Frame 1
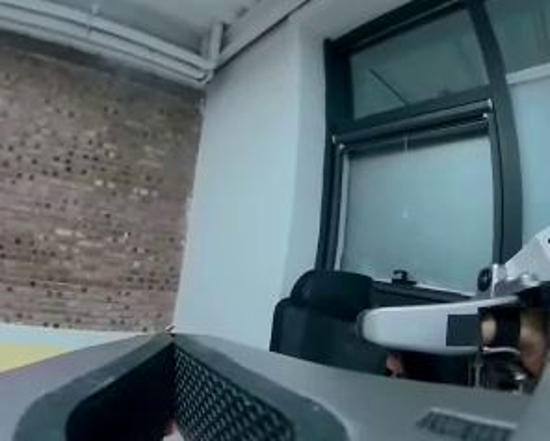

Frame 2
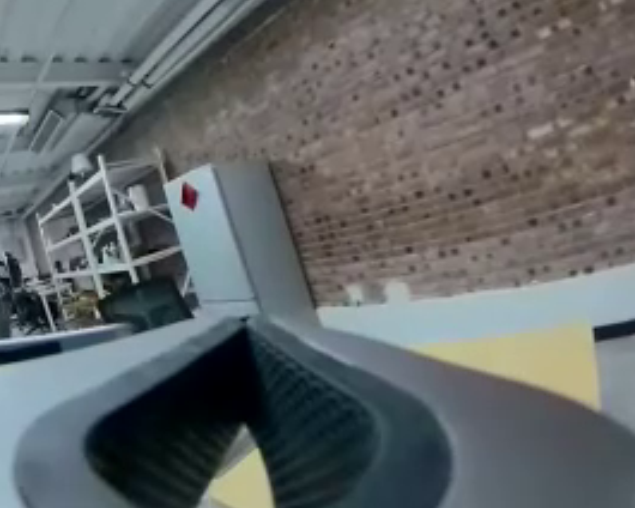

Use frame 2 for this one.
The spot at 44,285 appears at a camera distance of 4.46 m.
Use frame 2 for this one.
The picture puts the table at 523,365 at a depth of 0.73 m.
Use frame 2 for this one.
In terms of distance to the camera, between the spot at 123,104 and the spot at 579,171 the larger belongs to the spot at 123,104.
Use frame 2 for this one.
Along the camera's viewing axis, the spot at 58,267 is 4.32 m out.
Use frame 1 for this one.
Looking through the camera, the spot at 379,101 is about 1.67 m away.
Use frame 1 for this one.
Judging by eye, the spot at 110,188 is 1.77 m from the camera.
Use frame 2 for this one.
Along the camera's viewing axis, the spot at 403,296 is 2.23 m out.
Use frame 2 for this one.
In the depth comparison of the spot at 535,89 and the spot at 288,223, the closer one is the spot at 535,89.
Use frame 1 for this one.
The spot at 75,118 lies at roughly 1.55 m from the camera.
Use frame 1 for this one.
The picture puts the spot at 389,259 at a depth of 1.44 m.
